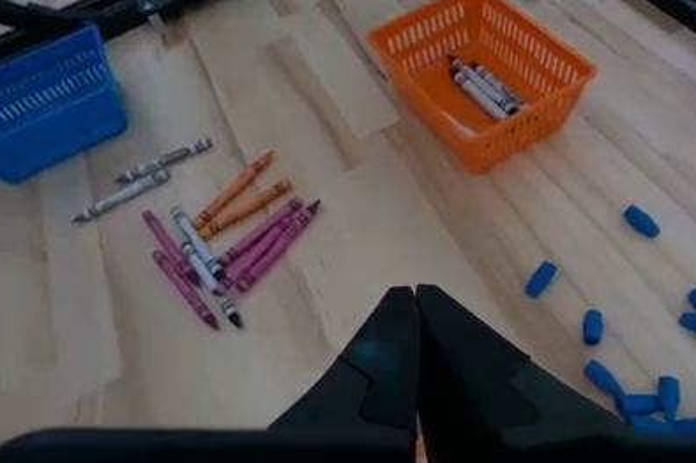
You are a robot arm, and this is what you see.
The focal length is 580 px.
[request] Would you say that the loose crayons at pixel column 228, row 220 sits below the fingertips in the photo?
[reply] No.
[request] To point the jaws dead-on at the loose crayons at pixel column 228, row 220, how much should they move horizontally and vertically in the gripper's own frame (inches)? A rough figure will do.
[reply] Move 4 inches to the left and 5 inches down.
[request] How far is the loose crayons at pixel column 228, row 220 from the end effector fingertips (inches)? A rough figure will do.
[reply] Close to 14 inches.
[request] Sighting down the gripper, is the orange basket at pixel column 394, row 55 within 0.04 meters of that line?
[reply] Yes
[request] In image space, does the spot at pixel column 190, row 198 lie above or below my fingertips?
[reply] In the photo, the spot at pixel column 190, row 198 is above the fingertips.
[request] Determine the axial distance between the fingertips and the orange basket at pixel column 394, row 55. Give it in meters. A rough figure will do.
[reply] The orange basket at pixel column 394, row 55 is 0.41 meters ahead.
